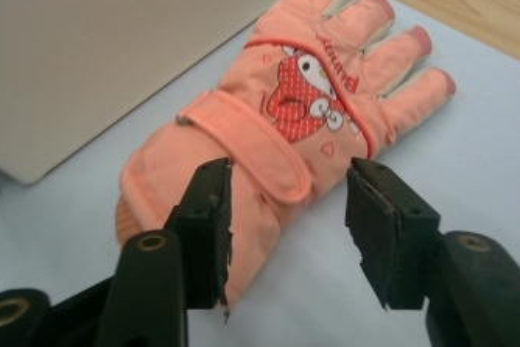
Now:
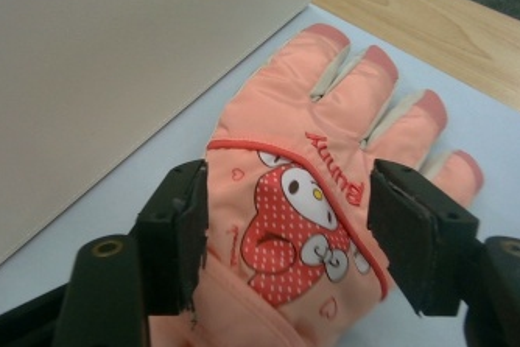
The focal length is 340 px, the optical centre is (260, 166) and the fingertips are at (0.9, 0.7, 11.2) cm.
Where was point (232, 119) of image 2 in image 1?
[264, 26]
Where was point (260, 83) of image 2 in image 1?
[285, 4]
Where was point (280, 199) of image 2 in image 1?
[296, 74]
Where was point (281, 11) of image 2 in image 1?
out of view
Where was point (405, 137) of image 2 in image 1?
[394, 51]
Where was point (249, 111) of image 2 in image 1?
[276, 21]
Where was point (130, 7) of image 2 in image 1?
out of view
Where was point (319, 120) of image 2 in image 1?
[328, 31]
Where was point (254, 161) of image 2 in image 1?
[278, 51]
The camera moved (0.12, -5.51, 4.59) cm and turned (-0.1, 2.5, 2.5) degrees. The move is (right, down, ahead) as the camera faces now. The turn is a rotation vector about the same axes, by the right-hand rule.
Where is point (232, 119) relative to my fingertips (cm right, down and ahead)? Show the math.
Match in image 1: (264, 26)
Lens distortion: small
Without the rotation = (264, 26) rotated by (0.1, -2.5, -2.5) degrees = (243, 25)
Disparity in y = 25 - 119 = -94 px
Pixels from centre = 25 - 166 = -141 px
Depth = (focal length · move down - pixels from centre · move ahead) / disparity = (340 · (-5.51) - (-141) · 4.59) / (-94) = (-1873.4 - (-647.19)) / (-94) = -1226.21 / (-94) = 13.0 cm
Right of the camera = (x - centre x) · depth / focal length = (232 - 260) · 13.0 / 340 = -1.1 cm
Down from the camera = (y - centre y) · depth / focal length = (119 - 166) · 13.0 / 340 = -1.8 cm
Offset = (right, down, depth) - fingertips = (-1.1, -1.8, 13.0) - (0.9, 0.7, 11.2) = (-2.0, -2.5, 1.8) cm
Between the fingers? no
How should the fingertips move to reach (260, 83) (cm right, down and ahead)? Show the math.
Match in image 1: (285, 4)
Lens distortion: small
Without the rotation = (285, 4) rotated by (0.1, -2.5, -2.5) degrees = (263, 3)
Disparity in y = 3 - 83 = -80 px
Pixels from centre = 3 - 166 = -163 px
Depth = (focal length · move down - pixels from centre · move ahead) / disparity = (340 · (-5.51) - (-163) · 4.59) / (-80) = (-1873.4 - (-748.17)) / (-80) = -1125.23 / (-80) = 14.1 cm
Right of the camera = (x - centre x) · depth / focal length = (260 - 260) · 14.1 / 340 = 0.0 cm
Down from the camera = (y - centre y) · depth / focal length = (83 - 166) · 14.1 / 340 = -3.4 cm
Offset = (right, down, depth) - fingertips = (0.0, -3.4, 14.1) - (0.9, 0.7, 11.2) = (-0.9, -4.1, 2.9) cm
Between the fingers? no
